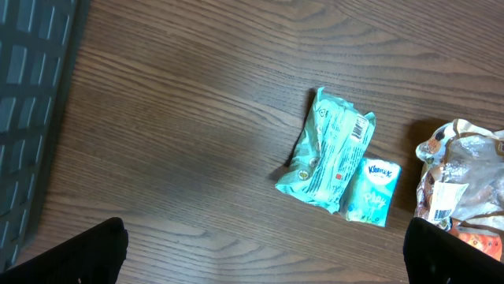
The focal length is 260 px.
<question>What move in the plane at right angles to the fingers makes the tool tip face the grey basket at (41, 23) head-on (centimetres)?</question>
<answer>Just 15.6 cm to the left and 6.9 cm up.</answer>
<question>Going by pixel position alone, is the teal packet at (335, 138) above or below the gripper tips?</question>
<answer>The teal packet at (335, 138) appears above the gripper tips in the picture.</answer>
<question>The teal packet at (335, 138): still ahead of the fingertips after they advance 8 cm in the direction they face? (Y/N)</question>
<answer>Y</answer>
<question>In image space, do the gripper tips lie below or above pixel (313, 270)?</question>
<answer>In the photo, the gripper tips are above pixel (313, 270).</answer>
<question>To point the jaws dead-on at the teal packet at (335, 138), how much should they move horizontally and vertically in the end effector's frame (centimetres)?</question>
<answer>In the gripper frame, pointing the fingers straight at the teal packet at (335, 138) calls for a shift of 8.8 cm to the right and 4.4 cm down.</answer>
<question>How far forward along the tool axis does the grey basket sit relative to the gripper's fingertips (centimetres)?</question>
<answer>Approximately 13.6 cm.</answer>
